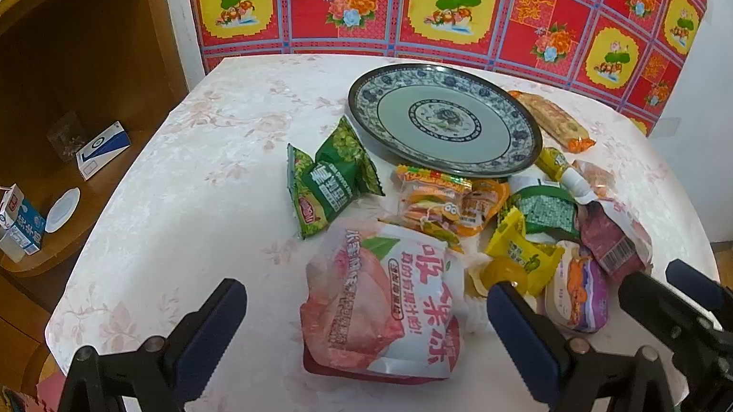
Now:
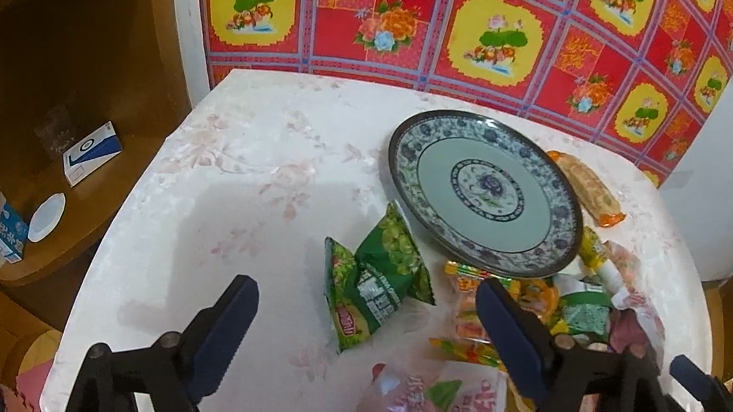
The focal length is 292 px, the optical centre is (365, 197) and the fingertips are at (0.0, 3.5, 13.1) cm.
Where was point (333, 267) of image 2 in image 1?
[294, 165]
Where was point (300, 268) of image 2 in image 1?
[275, 183]
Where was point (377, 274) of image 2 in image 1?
[327, 164]
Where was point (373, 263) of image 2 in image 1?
[326, 160]
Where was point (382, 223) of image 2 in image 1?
[334, 132]
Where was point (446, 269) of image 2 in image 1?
[397, 171]
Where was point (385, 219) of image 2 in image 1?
[336, 128]
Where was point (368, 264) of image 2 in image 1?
[323, 161]
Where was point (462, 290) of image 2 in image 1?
[408, 181]
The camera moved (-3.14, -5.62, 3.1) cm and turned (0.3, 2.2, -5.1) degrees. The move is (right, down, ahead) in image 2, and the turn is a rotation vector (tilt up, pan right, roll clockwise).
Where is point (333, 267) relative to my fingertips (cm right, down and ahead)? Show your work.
Same point in image 1: (294, 165)
Lens distortion: small
Without the rotation = (294, 165) rotated by (-0.3, -2.2, 5.1) degrees = (285, 159)
Shift in y = 159 - 267 = -108 px
Pixels from centre = 159 - 197 = -38 px
Depth = (focal length * move down - pixels from centre * move ahead) / shift = (292 * (-5.62) - (-38) * 3.1) / (-108) = (-1641.04 - (-117.8)) / (-108) = -1523.24 / (-108) = 14.1 cm
Right of the camera = (x - centre x) * depth / focal length = (333 - 365) * 14.1 / 292 = -1.5 cm
Down from the camera = (y - centre y) * depth / focal length = (267 - 197) * 14.1 / 292 = 3.4 cm
From the fingertips = (right, down, depth) - fingertips = (-1.5, 3.4, 14.1) - (0.0, 3.5, 13.1) = (-1.5, -0.1, 1.0) cm
Between the fingers? maybe
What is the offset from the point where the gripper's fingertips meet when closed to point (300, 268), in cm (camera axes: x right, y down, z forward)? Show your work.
Same point in image 1: (275, 183)
Lens distortion: small
Without the rotation = (275, 183) rotated by (-0.3, -2.2, 5.1) degrees = (264, 176)
Shift in y = 176 - 268 = -92 px
Pixels from centre = 176 - 197 = -21 px
Depth = (focal length * move down - pixels from centre * move ahead) / shift = (292 * (-5.62) - (-21) * 3.1) / (-92) = (-1641.04 - (-65.1)) / (-92) = -1575.94 / (-92) = 17.1 cm
Right of the camera ~ -3.9 cm
Down from the camera ~ 4.3 cm
From the fingertips = (right, down, depth) - fingertips = (-3.9, 4.3, 17.1) - (0.0, 3.5, 13.1) = (-3.9, 0.8, 4.0) cm
Between the fingers? no
